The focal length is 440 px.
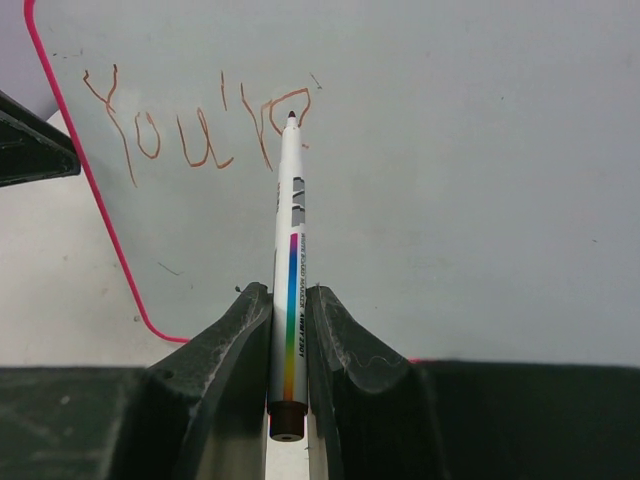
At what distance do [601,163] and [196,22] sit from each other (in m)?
0.252

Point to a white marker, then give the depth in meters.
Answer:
[289,260], 0.136 meters

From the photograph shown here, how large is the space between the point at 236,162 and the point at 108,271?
281mm

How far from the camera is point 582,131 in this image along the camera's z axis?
0.253m

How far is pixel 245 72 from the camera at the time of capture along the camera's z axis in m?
0.257

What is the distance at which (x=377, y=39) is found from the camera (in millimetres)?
240

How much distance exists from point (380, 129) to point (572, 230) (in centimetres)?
14.1

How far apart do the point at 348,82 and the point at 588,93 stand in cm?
13.1

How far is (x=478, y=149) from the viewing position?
0.264 metres

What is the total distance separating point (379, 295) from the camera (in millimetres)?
326

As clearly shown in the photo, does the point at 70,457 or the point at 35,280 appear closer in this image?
the point at 70,457

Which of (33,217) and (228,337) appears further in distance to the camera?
(33,217)

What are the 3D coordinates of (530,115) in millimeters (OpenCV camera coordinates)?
(119, -71, 252)

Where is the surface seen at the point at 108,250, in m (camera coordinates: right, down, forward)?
(-0.247, 0.012, 0.492)

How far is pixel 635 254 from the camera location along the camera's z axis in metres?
0.289

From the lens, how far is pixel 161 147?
0.291 meters

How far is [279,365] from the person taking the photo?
112mm

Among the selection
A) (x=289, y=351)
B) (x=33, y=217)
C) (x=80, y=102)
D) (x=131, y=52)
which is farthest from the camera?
(x=33, y=217)
